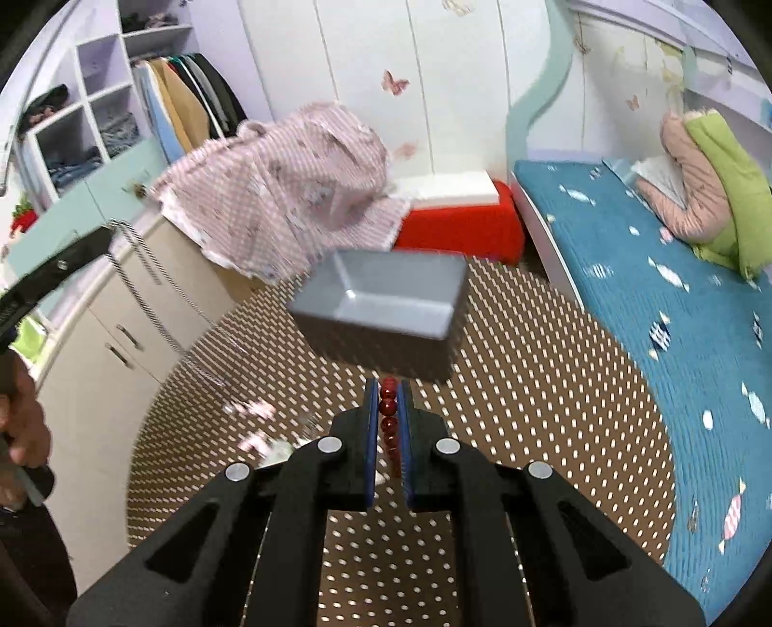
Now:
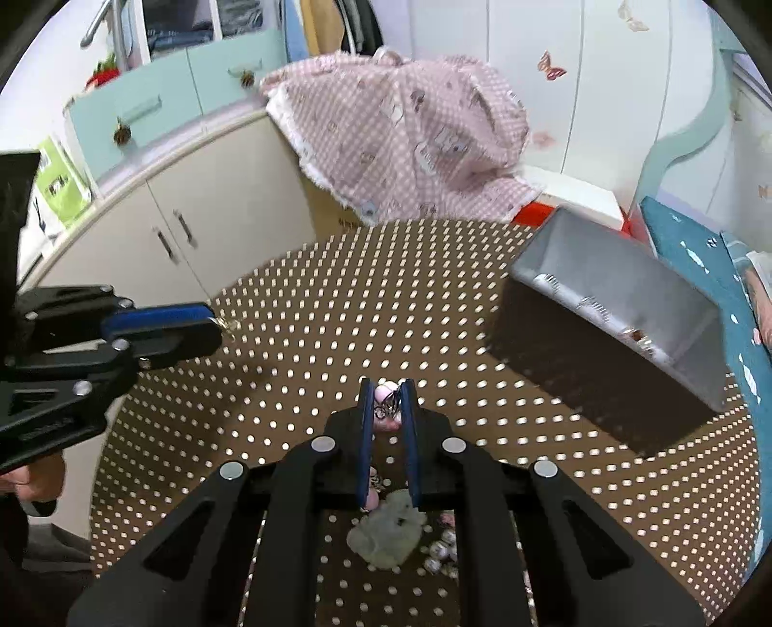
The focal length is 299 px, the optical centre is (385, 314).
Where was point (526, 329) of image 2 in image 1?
[313, 334]
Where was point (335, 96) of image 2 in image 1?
[212, 188]
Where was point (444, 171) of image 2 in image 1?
[321, 218]
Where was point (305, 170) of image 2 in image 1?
[209, 256]
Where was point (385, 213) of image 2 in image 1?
[282, 272]
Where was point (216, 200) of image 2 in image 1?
[147, 305]
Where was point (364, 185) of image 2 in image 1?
[259, 255]
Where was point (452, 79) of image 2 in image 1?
[303, 136]
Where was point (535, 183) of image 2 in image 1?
[408, 193]
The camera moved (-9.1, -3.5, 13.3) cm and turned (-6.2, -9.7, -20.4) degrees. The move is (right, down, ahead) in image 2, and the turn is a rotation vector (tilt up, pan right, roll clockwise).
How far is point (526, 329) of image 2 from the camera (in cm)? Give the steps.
Match in image 1: (313, 334)
Lens distortion: too large to triangulate
Depth by eye ≈ 14.4 cm
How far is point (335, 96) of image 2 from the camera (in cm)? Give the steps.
Match in image 1: (212, 188)
Lens distortion: too large to triangulate
Depth by eye ≈ 61.0 cm
